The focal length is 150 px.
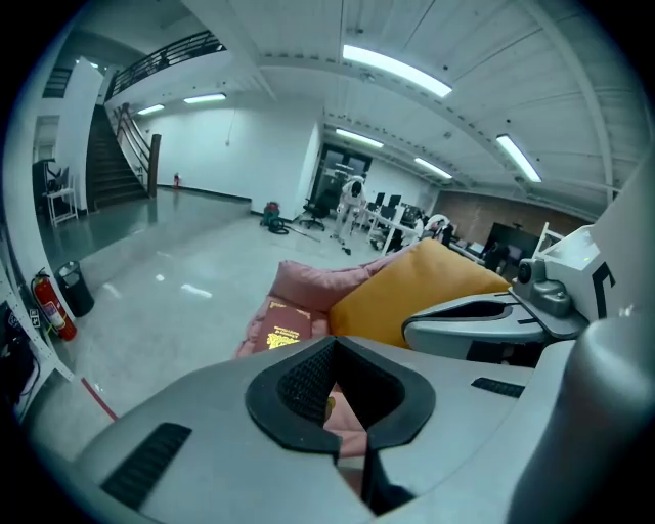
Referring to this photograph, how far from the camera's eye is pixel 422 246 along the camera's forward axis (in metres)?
0.489

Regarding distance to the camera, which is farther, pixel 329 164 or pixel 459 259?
pixel 329 164

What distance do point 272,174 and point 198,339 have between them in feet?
10.360

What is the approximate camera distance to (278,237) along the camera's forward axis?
2.442 metres

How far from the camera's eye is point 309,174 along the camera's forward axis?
3.658 meters

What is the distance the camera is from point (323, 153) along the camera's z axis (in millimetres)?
4130

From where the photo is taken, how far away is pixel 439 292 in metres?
0.337

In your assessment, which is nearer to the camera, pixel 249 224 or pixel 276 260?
pixel 276 260

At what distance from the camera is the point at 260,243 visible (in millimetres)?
2114

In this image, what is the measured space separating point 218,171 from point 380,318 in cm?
408.9

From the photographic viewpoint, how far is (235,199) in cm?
300.9

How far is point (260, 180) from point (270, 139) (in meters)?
0.884

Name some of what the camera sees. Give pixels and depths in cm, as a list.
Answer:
- book [286, 326]: 46.5 cm

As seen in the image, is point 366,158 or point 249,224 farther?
point 366,158

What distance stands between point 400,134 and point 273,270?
4.069 m

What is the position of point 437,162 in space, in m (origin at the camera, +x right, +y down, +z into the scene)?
(2.875, -2.662, 3.257)

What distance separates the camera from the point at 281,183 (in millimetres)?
2958

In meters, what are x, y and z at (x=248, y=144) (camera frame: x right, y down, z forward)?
(-1.718, -2.426, 2.555)
